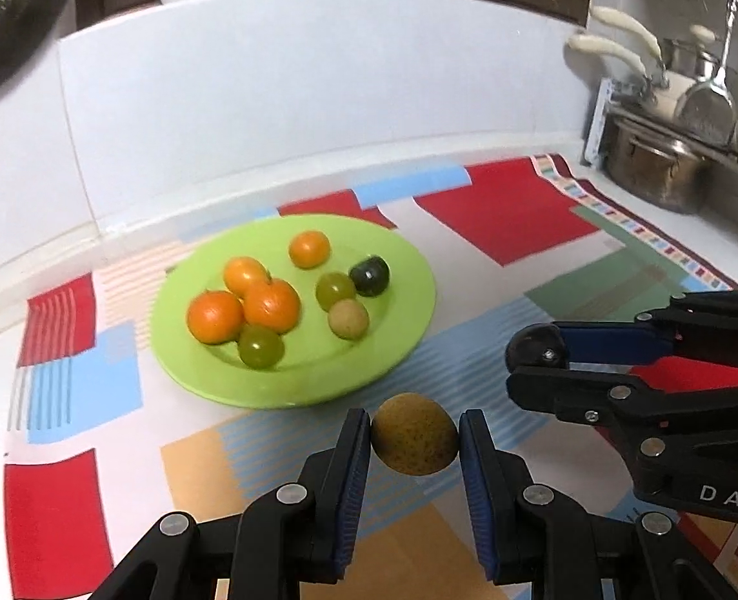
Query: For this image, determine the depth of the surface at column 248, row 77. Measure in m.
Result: ~0.321m.
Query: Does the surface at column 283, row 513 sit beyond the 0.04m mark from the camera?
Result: Yep.
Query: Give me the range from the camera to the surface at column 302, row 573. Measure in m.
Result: ~0.066m.
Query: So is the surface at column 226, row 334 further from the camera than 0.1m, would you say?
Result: Yep.
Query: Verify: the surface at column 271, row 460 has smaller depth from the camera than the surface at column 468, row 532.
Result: Nope.
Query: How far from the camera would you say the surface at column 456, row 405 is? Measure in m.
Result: ~0.230m.
